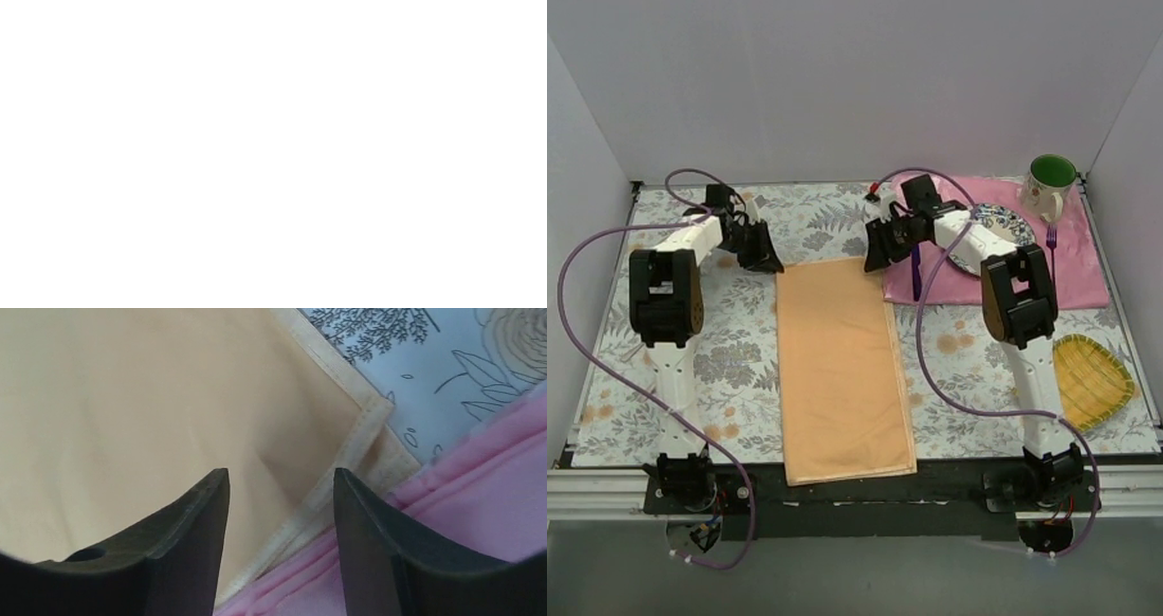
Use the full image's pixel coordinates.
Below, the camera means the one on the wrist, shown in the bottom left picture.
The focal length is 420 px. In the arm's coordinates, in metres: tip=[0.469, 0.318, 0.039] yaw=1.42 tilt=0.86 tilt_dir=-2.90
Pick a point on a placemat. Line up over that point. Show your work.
Placemat: pixel (538, 485)
Spot straight below the gripper: (300, 468)
Gap right in the picture ≈ 0.081 m
Gap up in the picture ≈ 0.003 m
Picture right, in the arm's axes = (cos(yaw), sin(yaw)) = (cos(1.42), sin(1.42)) = (0.150, 0.989)
Picture up, in the arm's axes = (-sin(yaw), cos(yaw)) = (-0.989, 0.150)
Move = gap right × picture right + gap up × picture up = 0.081 × (0.150, 0.989) + 0.003 × (-0.989, 0.150) = (0.009, 0.081) m
Goal = tip + move = (0.469, 0.318) + (0.009, 0.081) = (0.478, 0.399) m
Distance to move = √(0.009² + 0.081²) = 0.081 m
Lined up to begin with (within 0.02 m)? 0.081 ≥ 0.02, so no
